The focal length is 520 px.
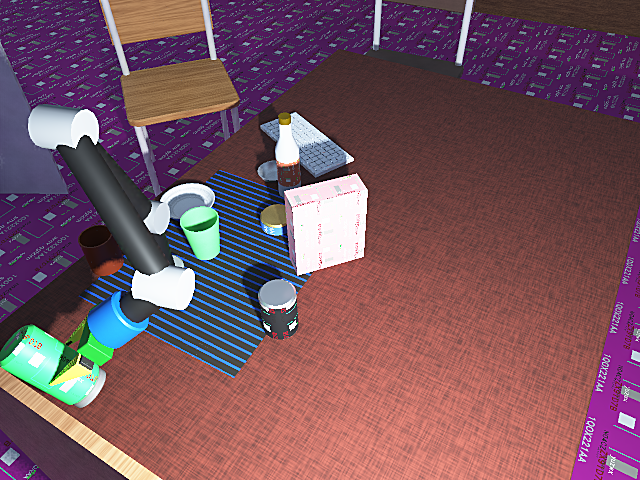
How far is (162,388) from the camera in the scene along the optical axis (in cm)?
99.8

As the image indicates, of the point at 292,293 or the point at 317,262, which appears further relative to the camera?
the point at 317,262

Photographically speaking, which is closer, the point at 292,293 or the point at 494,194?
the point at 292,293

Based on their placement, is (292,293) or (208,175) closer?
(292,293)

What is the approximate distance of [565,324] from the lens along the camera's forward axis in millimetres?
1085

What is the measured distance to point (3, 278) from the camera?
6.730 ft

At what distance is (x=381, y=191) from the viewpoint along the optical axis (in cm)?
139.7

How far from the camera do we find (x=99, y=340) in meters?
0.802

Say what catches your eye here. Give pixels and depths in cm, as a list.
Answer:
- jar (46,363): 82.2 cm
- can (278,309): 99.4 cm

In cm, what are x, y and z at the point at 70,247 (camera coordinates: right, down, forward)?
(-103.0, 3.1, 216.5)

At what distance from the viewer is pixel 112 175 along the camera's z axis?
79.1cm

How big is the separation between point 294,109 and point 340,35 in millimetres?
2099

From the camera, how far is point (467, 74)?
313.5 cm

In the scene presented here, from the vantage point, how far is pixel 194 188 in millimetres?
1387

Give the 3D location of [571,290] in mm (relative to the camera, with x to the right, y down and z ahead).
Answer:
(551, 111, 1148)

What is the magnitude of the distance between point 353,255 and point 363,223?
0.317ft

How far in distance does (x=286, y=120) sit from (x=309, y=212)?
0.282 meters

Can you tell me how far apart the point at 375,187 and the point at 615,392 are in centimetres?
103.8
